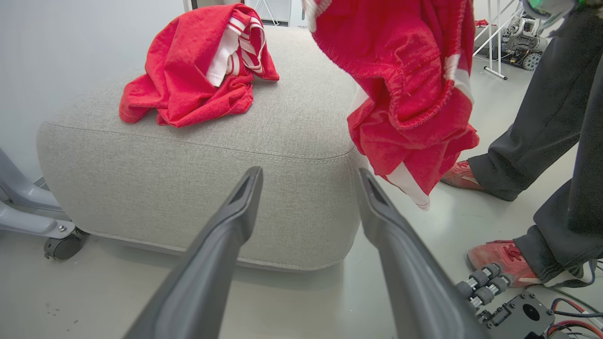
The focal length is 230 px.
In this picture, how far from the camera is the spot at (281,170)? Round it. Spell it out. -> twelve inches
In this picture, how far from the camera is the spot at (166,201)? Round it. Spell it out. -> thirteen inches
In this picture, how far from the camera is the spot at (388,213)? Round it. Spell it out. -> three inches
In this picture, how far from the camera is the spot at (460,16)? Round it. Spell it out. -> seven inches
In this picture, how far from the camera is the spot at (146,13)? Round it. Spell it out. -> thirty-three inches
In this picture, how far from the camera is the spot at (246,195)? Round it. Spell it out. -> three inches
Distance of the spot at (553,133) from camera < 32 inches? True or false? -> true
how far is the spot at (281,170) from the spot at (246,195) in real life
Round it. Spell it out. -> nine inches
